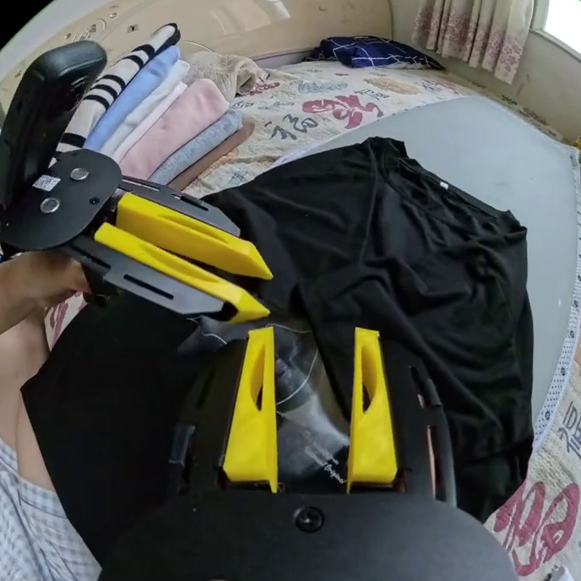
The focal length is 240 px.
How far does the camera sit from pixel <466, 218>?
251 millimetres
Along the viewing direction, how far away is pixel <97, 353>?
245 millimetres
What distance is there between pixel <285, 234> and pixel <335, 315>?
118 millimetres
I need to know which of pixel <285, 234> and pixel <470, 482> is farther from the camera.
Pixel <285, 234>
